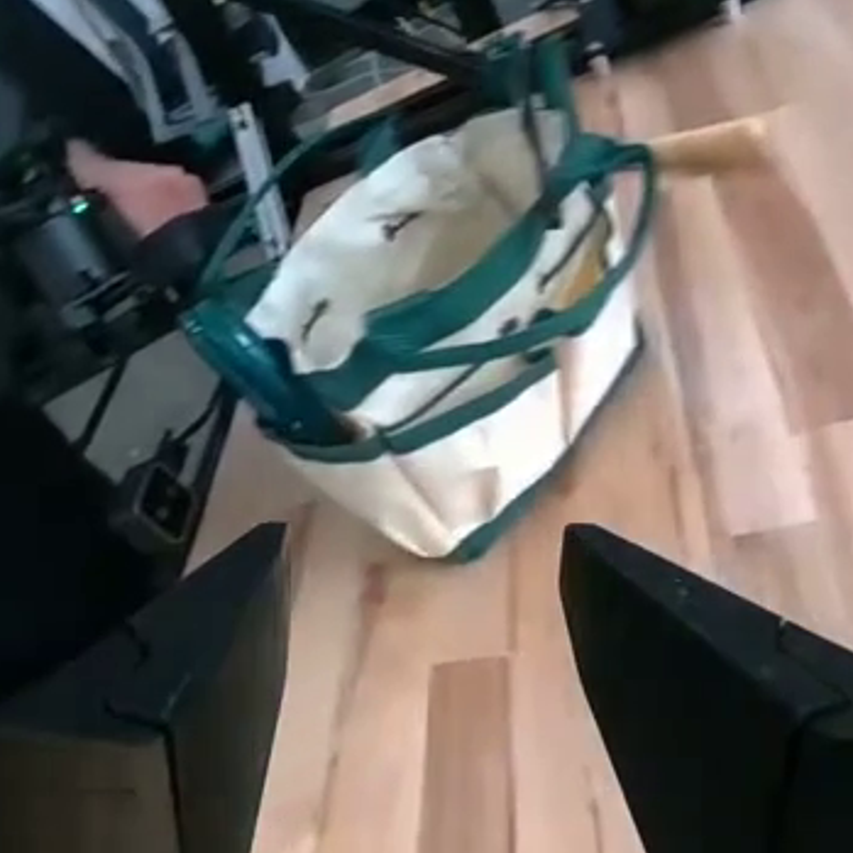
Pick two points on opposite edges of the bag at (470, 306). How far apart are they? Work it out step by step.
Real size ≈ 17.6 cm
Edges: (363, 179), (578, 433)
Size in the image = √((578 − 363)² + (433 − 179)²) = 333 px
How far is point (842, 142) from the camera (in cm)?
47.6
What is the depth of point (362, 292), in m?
0.439
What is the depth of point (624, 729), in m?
0.086
